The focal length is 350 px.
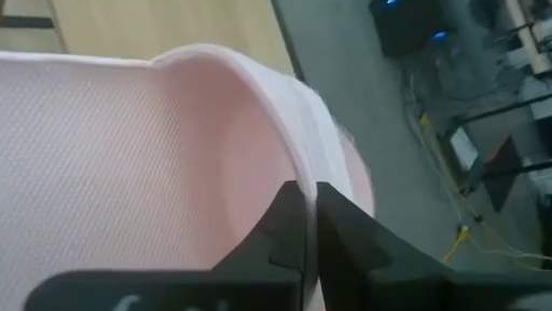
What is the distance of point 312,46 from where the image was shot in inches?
82.32

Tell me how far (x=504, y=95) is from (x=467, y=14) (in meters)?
0.896

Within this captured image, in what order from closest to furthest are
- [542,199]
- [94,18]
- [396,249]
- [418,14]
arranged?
[396,249], [94,18], [418,14], [542,199]

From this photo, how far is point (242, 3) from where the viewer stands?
0.311m

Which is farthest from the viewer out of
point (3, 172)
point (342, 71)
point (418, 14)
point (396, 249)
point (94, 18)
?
point (418, 14)

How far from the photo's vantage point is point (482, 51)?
251.2cm

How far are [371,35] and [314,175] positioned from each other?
2782 millimetres

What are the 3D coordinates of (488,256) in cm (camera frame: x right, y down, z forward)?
(183.6, 86.9, 308.0)

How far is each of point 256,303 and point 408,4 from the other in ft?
9.516

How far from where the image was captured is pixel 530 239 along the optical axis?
12.662 feet

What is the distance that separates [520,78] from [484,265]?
154.9 centimetres

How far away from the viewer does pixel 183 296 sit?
35 mm

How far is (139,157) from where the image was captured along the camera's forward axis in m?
0.141

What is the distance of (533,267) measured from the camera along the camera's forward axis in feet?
11.843

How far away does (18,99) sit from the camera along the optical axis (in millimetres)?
123

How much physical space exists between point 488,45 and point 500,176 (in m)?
1.110

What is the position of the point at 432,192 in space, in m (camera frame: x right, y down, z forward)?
(1.185, 0.280, 2.687)

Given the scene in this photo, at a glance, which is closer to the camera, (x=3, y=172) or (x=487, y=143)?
(x=3, y=172)

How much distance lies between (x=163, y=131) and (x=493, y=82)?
2.940 meters

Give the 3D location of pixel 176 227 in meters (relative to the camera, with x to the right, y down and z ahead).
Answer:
(-0.042, 0.030, 0.147)

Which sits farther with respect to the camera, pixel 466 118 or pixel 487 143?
pixel 487 143

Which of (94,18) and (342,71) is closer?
(94,18)

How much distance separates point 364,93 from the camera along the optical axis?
2.379 meters
